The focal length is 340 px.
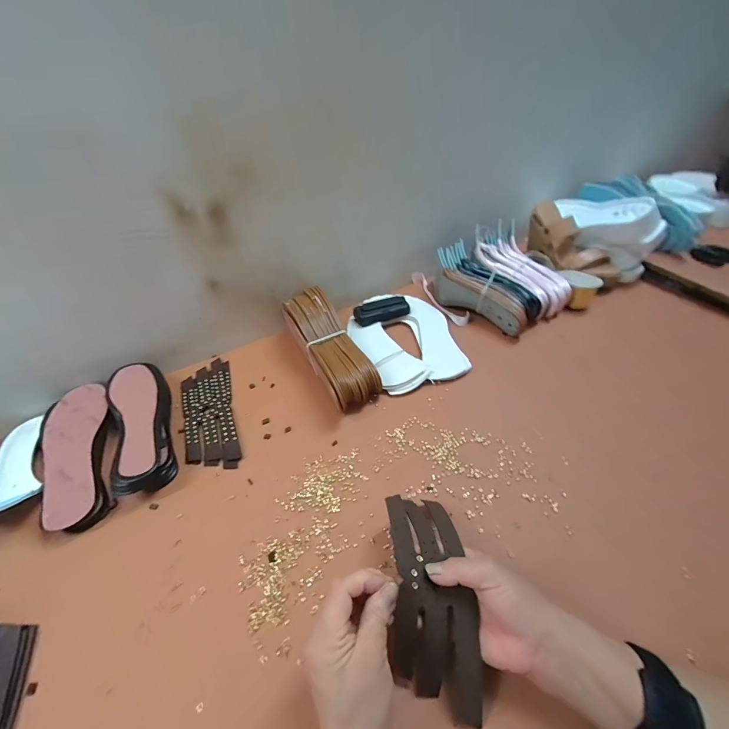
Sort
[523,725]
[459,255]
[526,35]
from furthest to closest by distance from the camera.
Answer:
[526,35]
[459,255]
[523,725]

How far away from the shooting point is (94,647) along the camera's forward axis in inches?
12.92

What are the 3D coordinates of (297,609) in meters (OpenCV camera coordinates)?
(-0.068, 0.248, 0.343)

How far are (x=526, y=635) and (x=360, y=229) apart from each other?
648 millimetres

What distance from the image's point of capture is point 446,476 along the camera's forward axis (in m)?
0.434

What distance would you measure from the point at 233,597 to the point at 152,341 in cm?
42.4

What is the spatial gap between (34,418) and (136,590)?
1.095 ft

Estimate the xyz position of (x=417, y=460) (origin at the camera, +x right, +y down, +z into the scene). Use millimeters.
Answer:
(71, 128, 455)

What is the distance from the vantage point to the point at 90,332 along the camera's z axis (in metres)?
0.533

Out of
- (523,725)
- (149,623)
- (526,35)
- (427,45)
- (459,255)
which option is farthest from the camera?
(526,35)

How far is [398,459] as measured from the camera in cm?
45.8

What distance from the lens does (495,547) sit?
37.0 cm

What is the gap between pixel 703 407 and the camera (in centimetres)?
66.2

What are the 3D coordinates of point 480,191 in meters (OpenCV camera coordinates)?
(0.291, -0.437, 0.854)

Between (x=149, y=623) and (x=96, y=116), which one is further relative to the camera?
(x=96, y=116)

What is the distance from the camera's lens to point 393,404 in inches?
20.59

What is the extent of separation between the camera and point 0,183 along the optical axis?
44.1cm

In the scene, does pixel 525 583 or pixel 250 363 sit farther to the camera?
pixel 250 363

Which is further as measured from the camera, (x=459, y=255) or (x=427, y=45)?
(x=427, y=45)

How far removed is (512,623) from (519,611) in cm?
1.3

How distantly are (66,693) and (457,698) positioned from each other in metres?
0.346

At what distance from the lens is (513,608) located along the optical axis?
26.3 cm

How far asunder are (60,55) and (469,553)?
0.785m
